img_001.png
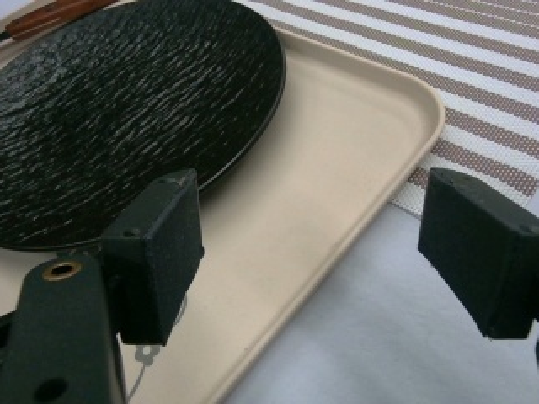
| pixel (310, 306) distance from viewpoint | 15 cm |
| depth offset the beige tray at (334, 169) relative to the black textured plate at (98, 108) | -5 cm |
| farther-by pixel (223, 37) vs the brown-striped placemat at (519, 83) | 4 cm |
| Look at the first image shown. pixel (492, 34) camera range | 22 cm |
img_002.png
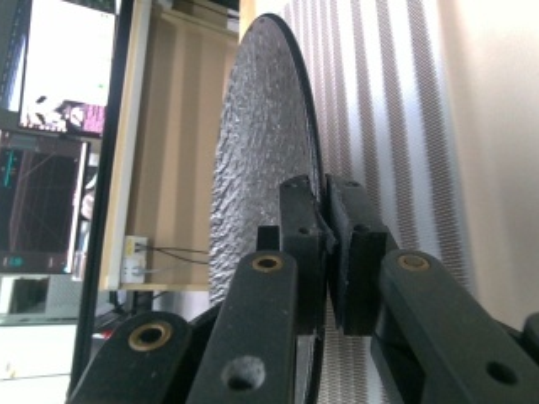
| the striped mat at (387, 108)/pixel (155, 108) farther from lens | pixel (155, 108) |
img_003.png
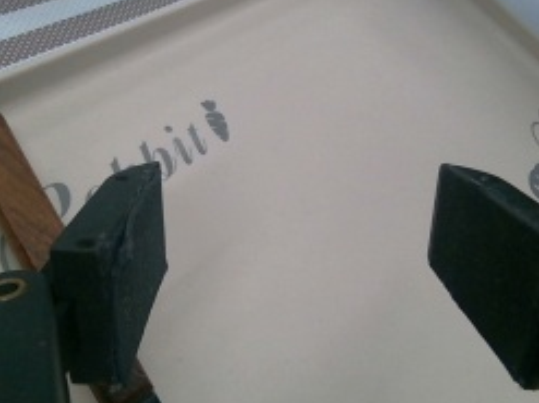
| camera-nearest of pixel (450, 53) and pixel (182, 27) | pixel (182, 27) |
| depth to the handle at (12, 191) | 13 cm |
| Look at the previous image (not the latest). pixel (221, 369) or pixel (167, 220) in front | pixel (221, 369) |
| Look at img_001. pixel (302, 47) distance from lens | 24 cm |
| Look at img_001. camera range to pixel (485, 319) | 8 cm |
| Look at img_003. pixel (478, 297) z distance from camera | 9 cm |
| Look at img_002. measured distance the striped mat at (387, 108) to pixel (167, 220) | 125 cm |
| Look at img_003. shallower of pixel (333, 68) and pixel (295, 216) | pixel (295, 216) |
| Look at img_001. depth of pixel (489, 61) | 21 cm |
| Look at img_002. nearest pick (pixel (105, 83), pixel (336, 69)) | pixel (336, 69) |
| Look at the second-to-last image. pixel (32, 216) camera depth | 148 cm |
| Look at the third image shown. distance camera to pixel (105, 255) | 7 cm |
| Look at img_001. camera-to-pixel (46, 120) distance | 23 cm |
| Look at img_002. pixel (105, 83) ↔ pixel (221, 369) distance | 189 cm |
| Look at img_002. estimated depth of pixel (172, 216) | 138 cm |
